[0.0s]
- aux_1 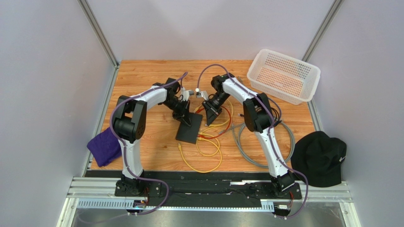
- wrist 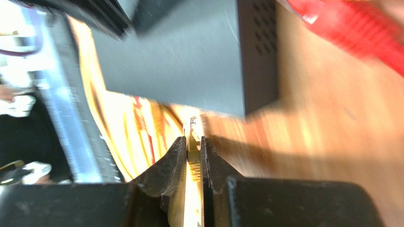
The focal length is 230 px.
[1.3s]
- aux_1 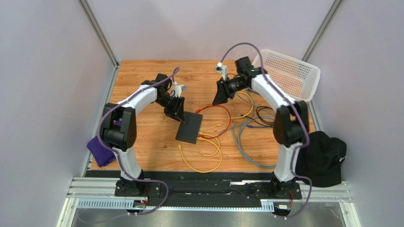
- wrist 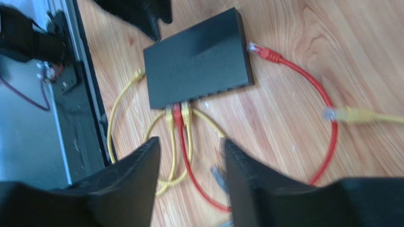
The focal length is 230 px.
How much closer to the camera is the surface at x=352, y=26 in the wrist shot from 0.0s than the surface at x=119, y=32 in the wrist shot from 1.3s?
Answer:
14.2 inches
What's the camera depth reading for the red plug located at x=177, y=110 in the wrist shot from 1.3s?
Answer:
13.4 inches
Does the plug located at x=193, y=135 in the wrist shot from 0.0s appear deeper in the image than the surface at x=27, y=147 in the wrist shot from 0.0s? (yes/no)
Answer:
no
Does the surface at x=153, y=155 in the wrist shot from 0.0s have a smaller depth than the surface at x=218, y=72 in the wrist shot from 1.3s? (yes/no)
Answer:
yes
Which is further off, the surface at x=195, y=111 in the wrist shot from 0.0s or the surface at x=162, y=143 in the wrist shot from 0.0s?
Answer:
the surface at x=162, y=143 in the wrist shot from 0.0s
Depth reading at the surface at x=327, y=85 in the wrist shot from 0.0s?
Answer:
3.4 inches
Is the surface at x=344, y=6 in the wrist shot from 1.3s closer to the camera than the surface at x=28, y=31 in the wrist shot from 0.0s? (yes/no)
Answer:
yes
